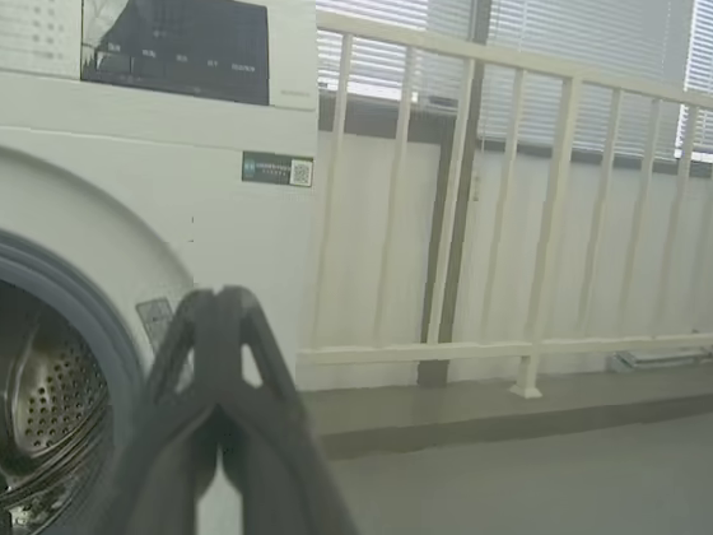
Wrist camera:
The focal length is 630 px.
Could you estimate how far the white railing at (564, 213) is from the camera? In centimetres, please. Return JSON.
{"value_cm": 186.7}
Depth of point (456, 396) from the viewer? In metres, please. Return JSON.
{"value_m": 1.851}
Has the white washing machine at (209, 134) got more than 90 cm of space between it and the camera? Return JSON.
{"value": false}
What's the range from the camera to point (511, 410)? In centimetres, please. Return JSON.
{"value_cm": 184.7}
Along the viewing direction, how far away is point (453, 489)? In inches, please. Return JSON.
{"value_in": 59.0}
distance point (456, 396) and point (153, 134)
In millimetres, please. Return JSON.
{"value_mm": 1544}
